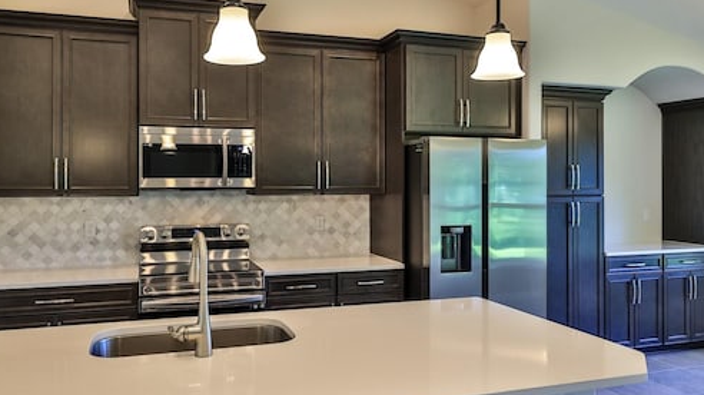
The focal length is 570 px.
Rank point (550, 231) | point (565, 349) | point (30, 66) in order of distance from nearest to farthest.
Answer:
point (565, 349) → point (30, 66) → point (550, 231)

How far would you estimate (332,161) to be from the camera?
13.5 feet

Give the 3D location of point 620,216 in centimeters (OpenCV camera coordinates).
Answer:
(253, 18, 553)

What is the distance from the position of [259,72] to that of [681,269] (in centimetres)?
396

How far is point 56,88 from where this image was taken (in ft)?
11.4

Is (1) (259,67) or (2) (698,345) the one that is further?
(2) (698,345)

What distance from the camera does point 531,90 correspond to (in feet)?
14.0

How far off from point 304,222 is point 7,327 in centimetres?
206

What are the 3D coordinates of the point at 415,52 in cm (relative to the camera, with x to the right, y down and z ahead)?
(44, -101, 398)

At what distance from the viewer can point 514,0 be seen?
4.44 m

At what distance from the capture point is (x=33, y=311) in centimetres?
325

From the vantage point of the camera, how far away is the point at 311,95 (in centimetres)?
405

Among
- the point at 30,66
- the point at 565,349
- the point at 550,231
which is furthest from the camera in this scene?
the point at 550,231

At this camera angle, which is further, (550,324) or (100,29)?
(100,29)

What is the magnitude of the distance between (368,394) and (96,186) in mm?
2724

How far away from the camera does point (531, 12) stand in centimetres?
426

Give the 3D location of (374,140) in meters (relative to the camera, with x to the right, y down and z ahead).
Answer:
(0.16, -0.42, 4.22)

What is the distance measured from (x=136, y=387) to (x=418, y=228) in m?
2.60

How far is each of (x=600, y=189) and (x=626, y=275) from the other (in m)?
0.74

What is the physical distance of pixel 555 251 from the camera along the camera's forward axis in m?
4.60

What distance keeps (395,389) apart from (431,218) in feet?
7.53

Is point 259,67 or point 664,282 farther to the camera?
point 664,282

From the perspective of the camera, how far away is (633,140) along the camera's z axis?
5573mm
